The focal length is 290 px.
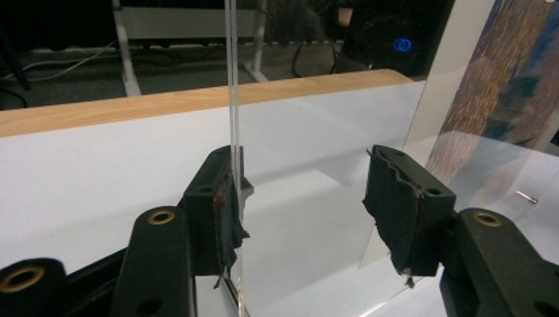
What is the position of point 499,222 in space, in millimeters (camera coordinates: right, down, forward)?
(52, 15, 67)

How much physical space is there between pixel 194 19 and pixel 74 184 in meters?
1.607

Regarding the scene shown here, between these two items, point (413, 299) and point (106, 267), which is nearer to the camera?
point (106, 267)

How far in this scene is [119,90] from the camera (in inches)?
59.83

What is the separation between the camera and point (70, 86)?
147.7cm

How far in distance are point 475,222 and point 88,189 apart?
27.3 centimetres

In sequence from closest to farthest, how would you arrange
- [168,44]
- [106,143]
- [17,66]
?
[106,143], [17,66], [168,44]

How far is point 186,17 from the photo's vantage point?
5.161 ft

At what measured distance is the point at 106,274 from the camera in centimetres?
6.3

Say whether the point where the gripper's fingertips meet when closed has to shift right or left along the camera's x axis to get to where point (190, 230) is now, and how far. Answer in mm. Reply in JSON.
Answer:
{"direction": "left", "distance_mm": 33}

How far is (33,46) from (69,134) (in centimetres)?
192.9

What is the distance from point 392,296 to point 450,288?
164 millimetres

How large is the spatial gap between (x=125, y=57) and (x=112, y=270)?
1717 millimetres

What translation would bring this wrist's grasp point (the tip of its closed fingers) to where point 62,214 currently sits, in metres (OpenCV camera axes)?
(-0.178, 0.041, 0.108)

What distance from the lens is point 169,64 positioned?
185.3cm

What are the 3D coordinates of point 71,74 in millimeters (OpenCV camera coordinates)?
(-1145, -463, 1564)

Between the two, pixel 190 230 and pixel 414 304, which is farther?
pixel 414 304

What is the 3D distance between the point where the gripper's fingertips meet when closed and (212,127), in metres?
0.247

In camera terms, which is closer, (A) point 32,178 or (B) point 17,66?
(A) point 32,178

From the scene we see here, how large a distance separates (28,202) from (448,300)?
0.284 meters

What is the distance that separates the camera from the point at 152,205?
9.43 inches

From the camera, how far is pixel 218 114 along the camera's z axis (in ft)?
1.186

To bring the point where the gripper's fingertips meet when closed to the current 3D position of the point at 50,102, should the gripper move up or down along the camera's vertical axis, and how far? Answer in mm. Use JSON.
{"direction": "up", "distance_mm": 270}

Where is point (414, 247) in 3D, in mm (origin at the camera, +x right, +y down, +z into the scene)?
(36, 24, 75)

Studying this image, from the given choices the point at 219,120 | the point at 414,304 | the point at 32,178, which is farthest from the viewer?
the point at 219,120

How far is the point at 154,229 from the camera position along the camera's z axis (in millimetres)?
65

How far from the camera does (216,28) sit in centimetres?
169.4
